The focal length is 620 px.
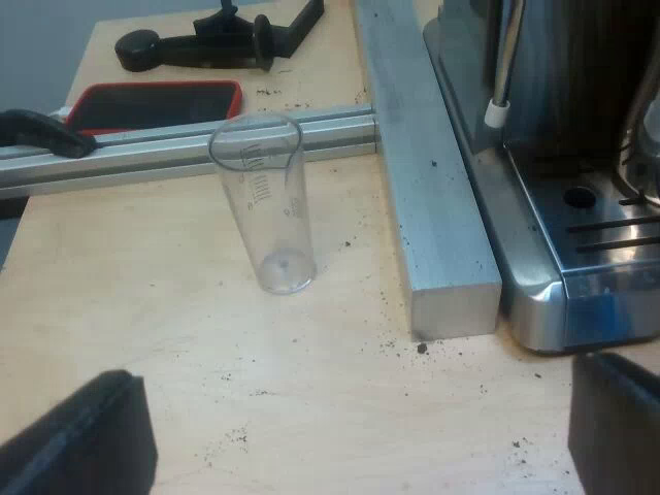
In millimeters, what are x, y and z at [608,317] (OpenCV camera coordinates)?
(147, 29, 343)

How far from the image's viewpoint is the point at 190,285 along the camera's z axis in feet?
1.394

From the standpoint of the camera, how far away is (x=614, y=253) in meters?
0.344

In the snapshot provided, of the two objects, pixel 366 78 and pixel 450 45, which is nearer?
pixel 450 45

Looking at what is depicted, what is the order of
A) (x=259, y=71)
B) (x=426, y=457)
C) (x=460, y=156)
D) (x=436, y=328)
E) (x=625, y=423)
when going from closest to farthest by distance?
(x=625, y=423), (x=426, y=457), (x=436, y=328), (x=460, y=156), (x=259, y=71)

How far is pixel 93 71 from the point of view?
61.5cm

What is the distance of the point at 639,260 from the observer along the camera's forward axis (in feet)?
1.115

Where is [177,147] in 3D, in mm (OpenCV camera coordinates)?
(-124, -89, 484)

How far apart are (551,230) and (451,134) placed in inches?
4.27

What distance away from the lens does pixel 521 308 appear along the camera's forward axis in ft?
1.138

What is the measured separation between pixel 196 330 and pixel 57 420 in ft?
1.011

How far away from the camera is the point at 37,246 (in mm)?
461

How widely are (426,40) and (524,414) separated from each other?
31.0 centimetres

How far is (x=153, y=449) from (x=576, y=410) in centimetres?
8.1

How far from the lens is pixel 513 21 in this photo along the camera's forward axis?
0.338m

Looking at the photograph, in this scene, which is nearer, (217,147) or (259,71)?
(217,147)

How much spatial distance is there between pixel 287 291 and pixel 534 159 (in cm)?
17.9

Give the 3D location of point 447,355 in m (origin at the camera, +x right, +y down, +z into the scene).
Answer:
(0.065, 0.055, 0.373)

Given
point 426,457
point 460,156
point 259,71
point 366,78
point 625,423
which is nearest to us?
point 625,423

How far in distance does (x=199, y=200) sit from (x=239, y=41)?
195mm

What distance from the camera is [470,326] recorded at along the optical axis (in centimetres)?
37.2

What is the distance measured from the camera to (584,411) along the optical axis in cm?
11.3

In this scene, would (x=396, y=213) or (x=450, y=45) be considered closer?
(x=396, y=213)
